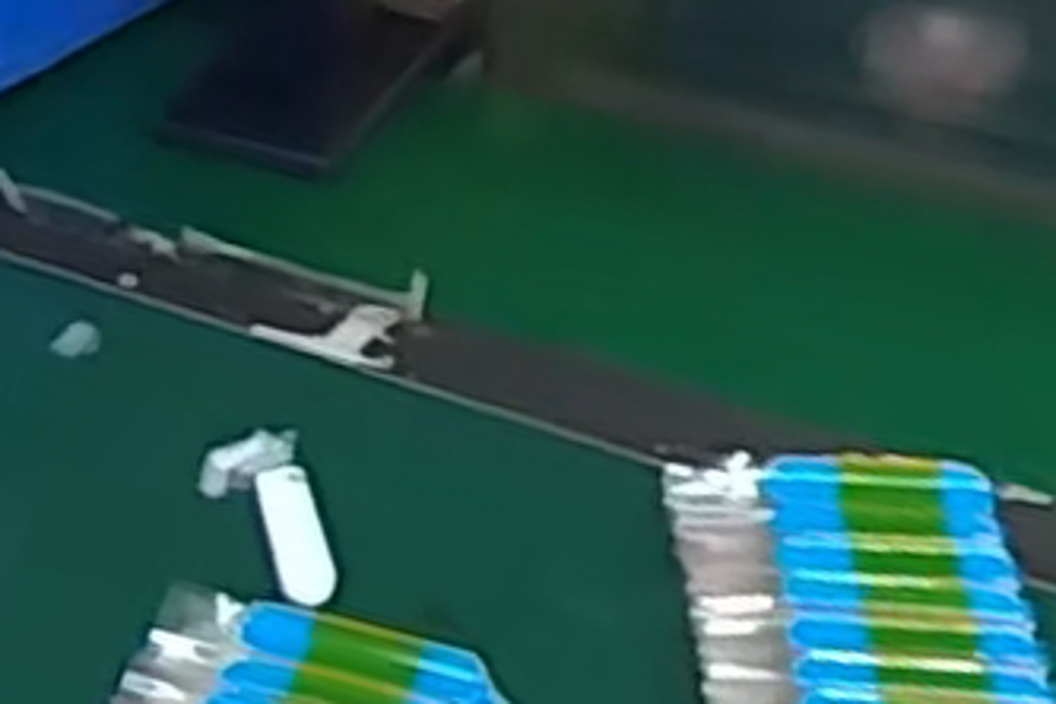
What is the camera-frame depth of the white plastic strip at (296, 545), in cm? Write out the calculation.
Edges: (275, 467), (316, 609)
Actual size across the line of sight: about 4.3 cm
Size in pixels = sqrt((316 - 275)^2 + (609 - 467)^2) = 148 px
Focal length: about 1990 px
Distance from the camera = focal length * actual size / size in pixels = 1990 * 4.3 / 148 = 57.8 cm
